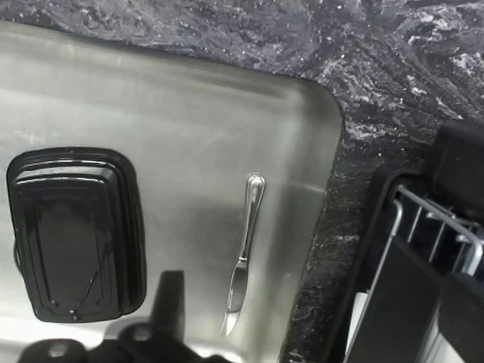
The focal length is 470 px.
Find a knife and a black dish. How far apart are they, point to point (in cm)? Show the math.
Knife: at (242, 261), depth ~ 60.6 cm
Black dish: at (73, 236), depth ~ 55.2 cm
Offset in the image plane ~ 20.2 cm
Depth offset = 60.6 - 55.2 = 5.4 cm
Total distance = sqrt(offset in the image plane**2 + depth offset**2) = sqrt(20.2**2 + 5.4**2) = 20.9 cm
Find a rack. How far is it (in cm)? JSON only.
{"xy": [447, 218], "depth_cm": 29.5}
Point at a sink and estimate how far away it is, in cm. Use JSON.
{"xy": [189, 120], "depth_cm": 53.0}
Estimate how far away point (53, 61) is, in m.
0.50
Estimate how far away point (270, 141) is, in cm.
54.1
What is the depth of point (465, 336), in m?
0.15
